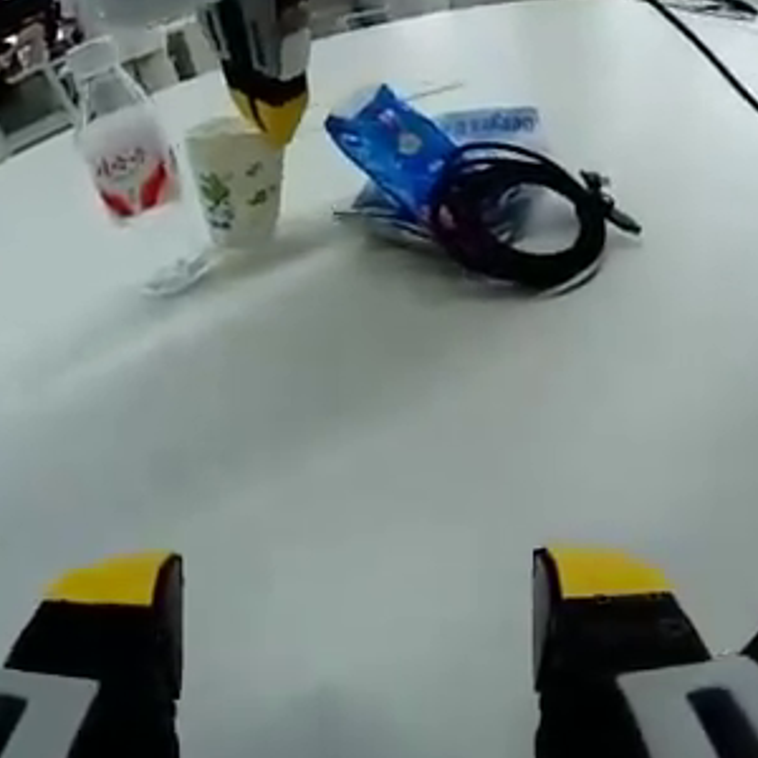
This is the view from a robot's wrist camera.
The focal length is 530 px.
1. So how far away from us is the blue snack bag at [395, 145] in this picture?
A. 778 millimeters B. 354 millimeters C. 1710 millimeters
B.
